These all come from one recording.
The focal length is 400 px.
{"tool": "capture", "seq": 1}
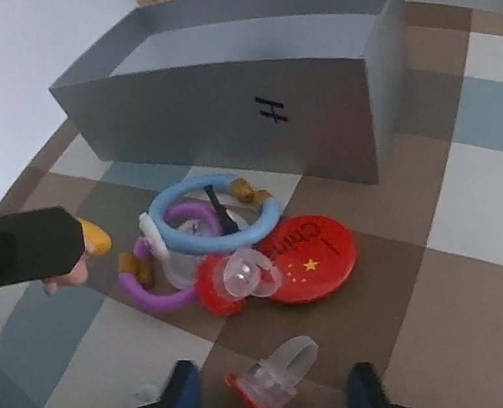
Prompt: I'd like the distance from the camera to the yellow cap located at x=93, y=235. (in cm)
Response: 12.2 cm

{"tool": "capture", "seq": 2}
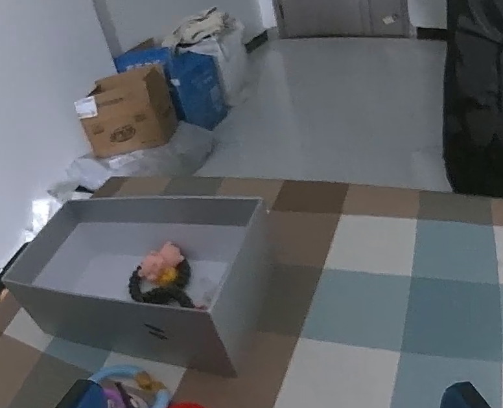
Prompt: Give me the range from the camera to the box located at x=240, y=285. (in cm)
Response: 22.0 cm

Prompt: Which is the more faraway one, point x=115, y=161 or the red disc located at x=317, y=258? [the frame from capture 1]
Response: point x=115, y=161

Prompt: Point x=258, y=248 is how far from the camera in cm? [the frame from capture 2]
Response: 24.8 cm

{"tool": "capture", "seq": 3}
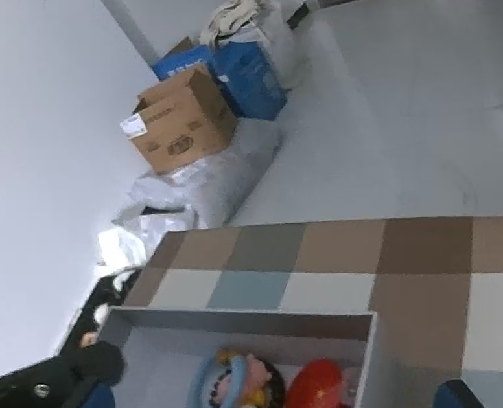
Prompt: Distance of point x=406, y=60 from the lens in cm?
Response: 132.3 cm

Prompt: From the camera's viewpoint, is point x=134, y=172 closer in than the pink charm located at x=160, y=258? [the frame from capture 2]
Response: nope

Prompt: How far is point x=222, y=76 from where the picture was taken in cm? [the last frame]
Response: 121.3 cm

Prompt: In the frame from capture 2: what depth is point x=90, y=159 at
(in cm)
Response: 121.6 cm

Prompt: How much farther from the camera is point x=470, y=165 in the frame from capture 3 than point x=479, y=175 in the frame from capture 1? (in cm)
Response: 67.7 cm

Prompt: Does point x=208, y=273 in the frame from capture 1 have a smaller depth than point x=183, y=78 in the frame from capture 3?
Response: yep

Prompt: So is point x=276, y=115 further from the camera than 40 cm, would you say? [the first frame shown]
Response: nope

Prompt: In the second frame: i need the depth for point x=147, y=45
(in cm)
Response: 149.0 cm

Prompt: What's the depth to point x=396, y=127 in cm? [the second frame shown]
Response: 127.9 cm

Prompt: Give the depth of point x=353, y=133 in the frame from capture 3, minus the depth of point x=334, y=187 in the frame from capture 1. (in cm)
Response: 95.6 cm

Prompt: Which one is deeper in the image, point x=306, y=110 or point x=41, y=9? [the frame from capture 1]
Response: point x=41, y=9

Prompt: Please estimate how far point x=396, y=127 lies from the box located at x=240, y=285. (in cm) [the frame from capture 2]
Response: 120.8 cm

